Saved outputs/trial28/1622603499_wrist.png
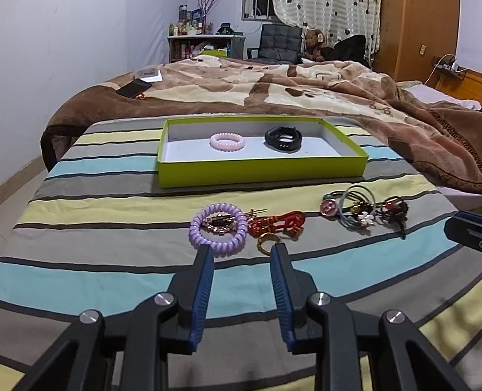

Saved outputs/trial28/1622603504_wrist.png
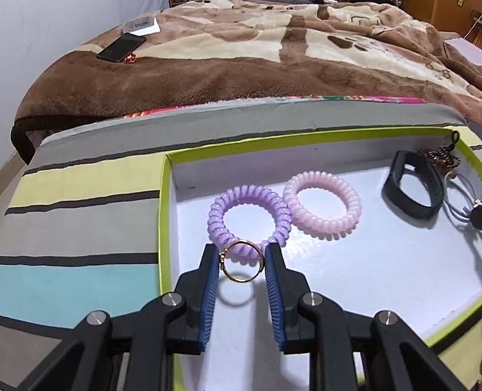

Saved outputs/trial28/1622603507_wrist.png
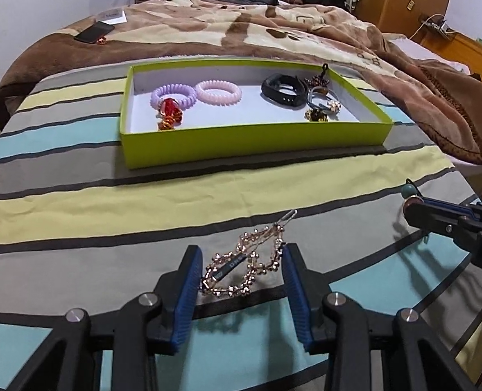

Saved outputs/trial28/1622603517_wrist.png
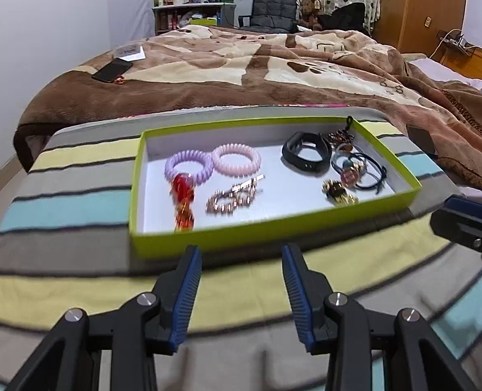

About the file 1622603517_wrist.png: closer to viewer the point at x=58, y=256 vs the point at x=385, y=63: point at x=58, y=256
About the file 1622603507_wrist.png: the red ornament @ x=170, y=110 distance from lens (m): 0.218
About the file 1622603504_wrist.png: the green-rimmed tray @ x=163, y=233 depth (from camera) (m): 0.124
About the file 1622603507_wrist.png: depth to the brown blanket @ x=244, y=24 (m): 0.757
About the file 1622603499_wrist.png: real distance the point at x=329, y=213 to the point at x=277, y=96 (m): 0.763
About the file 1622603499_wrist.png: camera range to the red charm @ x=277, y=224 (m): 0.241
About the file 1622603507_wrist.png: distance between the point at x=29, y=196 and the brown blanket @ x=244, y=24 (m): 0.886
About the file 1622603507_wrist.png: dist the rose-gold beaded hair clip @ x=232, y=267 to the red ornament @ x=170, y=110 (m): 0.163
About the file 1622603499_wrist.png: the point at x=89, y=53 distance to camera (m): 1.321
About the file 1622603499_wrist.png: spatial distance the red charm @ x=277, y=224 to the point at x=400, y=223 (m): 0.146
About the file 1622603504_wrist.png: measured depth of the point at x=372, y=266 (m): 0.138
